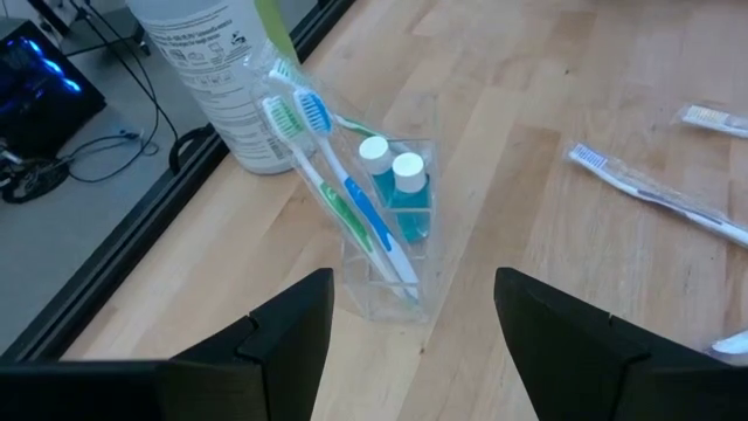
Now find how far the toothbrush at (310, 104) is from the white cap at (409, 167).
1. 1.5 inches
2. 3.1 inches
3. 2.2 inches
2. 3.1 inches
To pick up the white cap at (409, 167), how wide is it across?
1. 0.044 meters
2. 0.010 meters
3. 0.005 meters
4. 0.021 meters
4. 0.021 meters
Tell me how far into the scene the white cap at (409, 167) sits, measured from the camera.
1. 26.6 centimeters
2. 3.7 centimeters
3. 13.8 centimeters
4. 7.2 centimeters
1. 26.6 centimeters
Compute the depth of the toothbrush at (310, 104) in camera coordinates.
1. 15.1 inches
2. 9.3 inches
2. 9.3 inches
